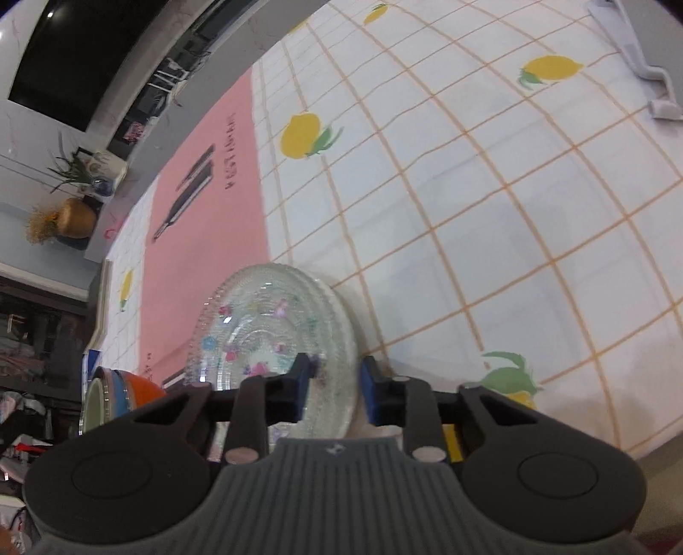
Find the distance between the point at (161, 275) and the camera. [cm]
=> 38.1 cm
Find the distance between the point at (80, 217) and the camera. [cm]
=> 176.9 cm
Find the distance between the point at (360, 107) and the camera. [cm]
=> 22.7 cm
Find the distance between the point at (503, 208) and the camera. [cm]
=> 14.3 cm
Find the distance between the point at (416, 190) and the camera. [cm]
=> 17.8 cm
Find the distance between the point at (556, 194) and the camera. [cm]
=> 12.6 cm
